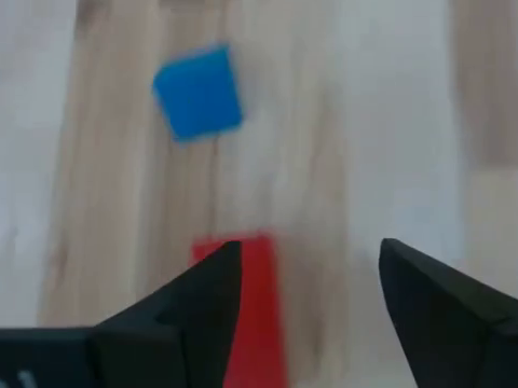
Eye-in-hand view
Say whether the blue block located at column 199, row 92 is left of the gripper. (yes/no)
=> Yes.
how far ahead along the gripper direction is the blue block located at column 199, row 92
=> Roughly 2.1 inches.
